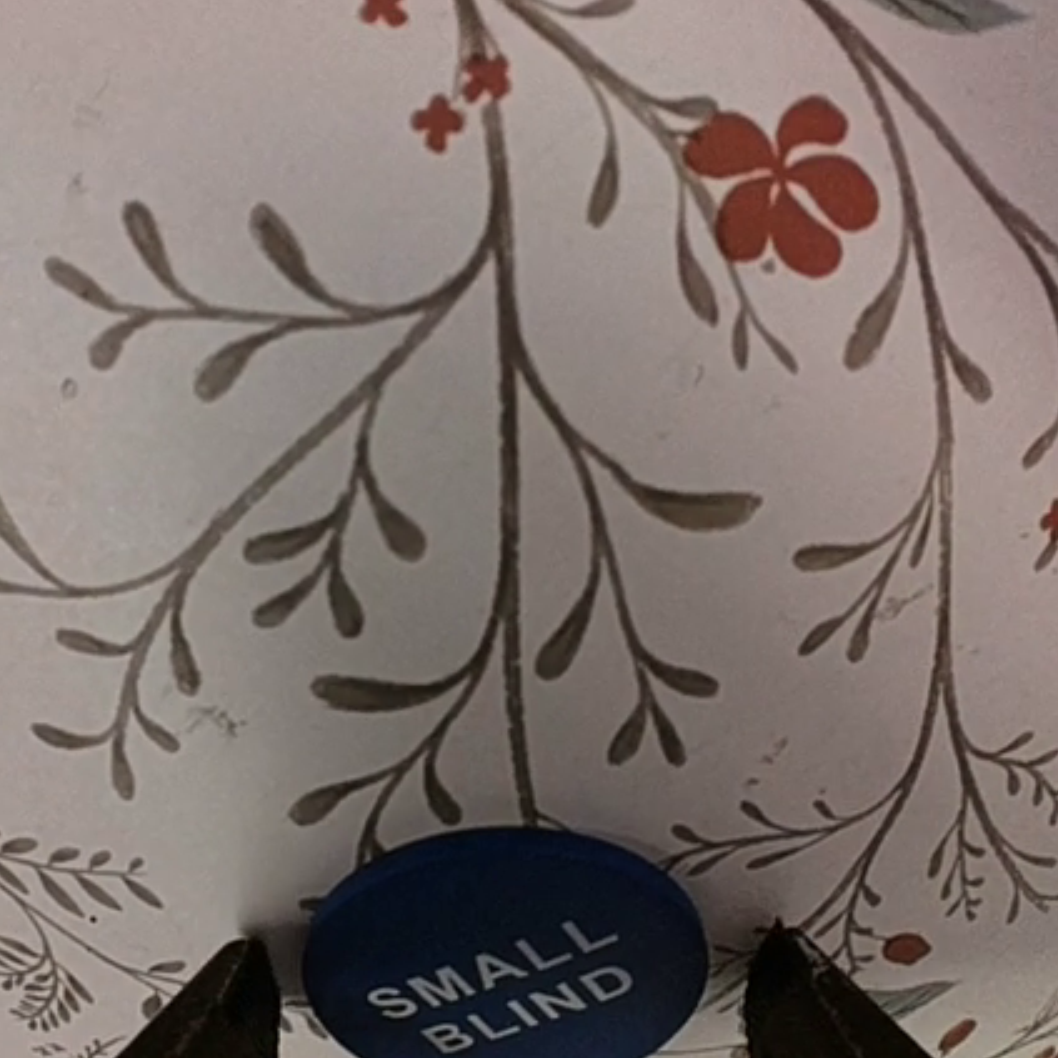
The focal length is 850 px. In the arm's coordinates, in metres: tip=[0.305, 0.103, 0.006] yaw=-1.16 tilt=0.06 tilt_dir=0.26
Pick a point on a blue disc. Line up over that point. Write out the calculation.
Blue disc: pixel (488, 961)
Where the gripper would land: (513, 982)
Offset right in the picture ≈ -0.003 m
Offset up in the picture ≈ 0.006 m
Picture right, in the arm's axes = (cos(yaw), sin(yaw)) = (cos(-1.16), sin(-1.16)) = (0.399, -0.917)
Picture up, in the arm's axes = (-sin(yaw), cos(yaw)) = (0.917, 0.399)
Move = offset right · picture right + offset up · picture up = -0.003 · (0.399, -0.917) + 0.006 · (0.917, 0.399) = (0.004, 0.005) m
New position = tip + move = (0.305, 0.103) + (0.004, 0.005) = (0.309, 0.108) m
Length of the move = √(0.004² + 0.005²) = 0.006 m
Lined up to begin with (within 0.02 m)? 0.006 < 0.02, so yes
